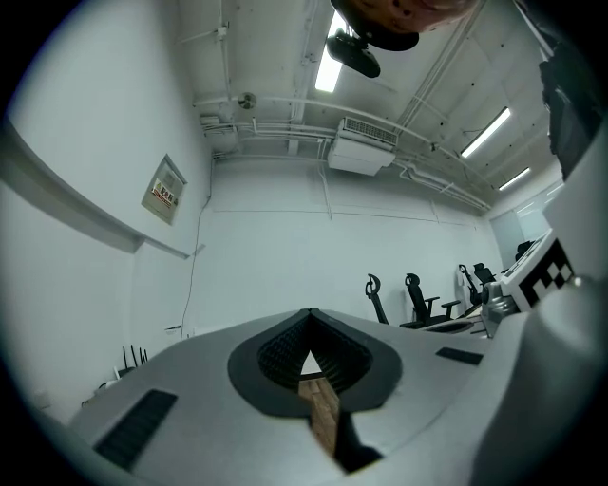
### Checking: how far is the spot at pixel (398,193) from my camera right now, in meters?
2.322 m

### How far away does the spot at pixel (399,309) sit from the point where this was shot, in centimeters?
165.5 cm

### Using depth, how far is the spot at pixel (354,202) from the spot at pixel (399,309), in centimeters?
166.7 cm

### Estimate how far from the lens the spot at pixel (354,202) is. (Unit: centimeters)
205.5 cm

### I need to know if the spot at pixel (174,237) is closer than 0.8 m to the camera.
nope

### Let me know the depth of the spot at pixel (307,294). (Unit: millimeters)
1544 mm

